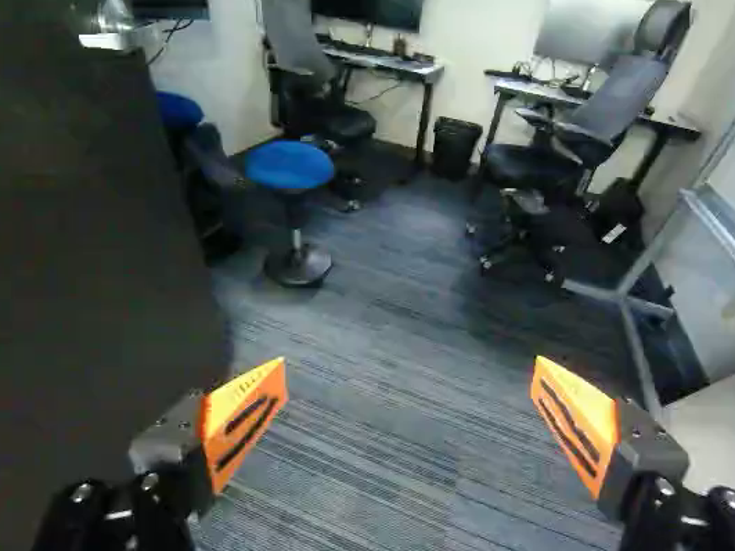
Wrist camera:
the blue-topped stool at pixel (288, 165) depth from viewpoint (feet)	4.3
camera depth of pixel (552, 309) (feet)	5.1
distance from camera to pixel (609, 183) (feet)	7.7
farther of the door at pixel (69, 251) and the black bin at pixel (457, 148)	black bin
closer to viewer pixel (705, 439) vs pixel (379, 24)	pixel (705, 439)
pixel (534, 144)-pixel (493, 29) closer to camera	pixel (534, 144)
distance between pixel (552, 309) and the black bin at pixel (457, 148) (feet)	5.0
